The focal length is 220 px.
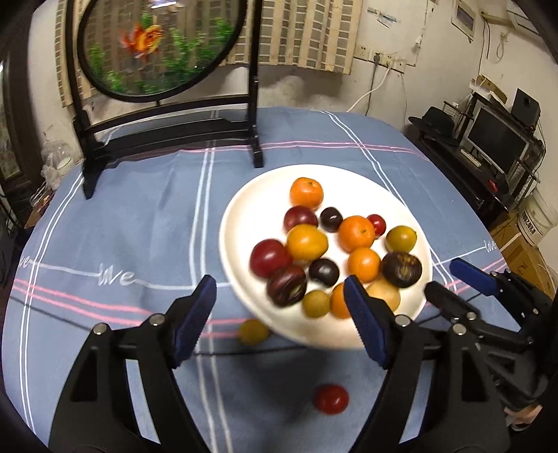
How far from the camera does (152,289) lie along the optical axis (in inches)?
7.67

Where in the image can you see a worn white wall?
(412, 31)

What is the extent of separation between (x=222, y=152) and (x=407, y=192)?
13.68 inches

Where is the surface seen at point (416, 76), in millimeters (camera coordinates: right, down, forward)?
(801, -841, 835)

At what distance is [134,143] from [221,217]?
10.02 inches

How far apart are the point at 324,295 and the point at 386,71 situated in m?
1.207

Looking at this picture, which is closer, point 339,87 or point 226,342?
point 226,342

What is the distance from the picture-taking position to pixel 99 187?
0.292 metres

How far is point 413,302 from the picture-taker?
0.593 feet

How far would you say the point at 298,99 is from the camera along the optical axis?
936 mm

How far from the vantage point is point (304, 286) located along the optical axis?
183 millimetres

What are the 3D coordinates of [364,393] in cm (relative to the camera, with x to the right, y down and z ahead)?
(8.1, 16.2, 14.1)

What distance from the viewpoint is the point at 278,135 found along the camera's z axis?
422 millimetres

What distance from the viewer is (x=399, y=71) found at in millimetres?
826

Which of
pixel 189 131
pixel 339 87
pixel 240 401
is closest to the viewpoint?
pixel 240 401

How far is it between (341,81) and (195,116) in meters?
0.792

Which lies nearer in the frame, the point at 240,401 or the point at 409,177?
the point at 240,401

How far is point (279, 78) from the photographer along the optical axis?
0.843 meters
